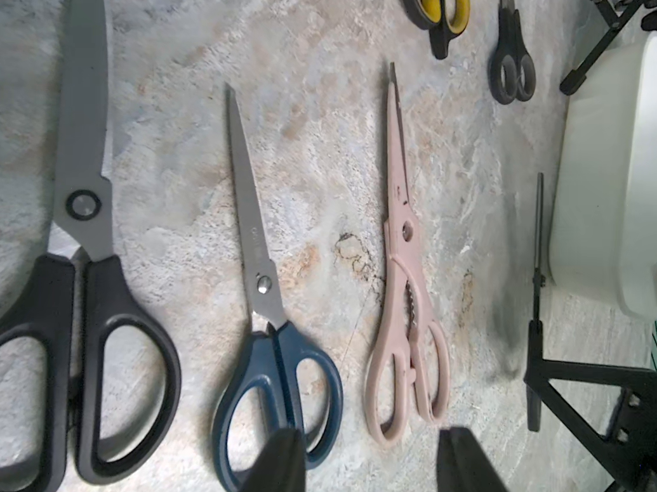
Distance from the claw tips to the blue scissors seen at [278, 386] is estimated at 109 mm.
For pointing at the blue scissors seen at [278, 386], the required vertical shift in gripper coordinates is down.
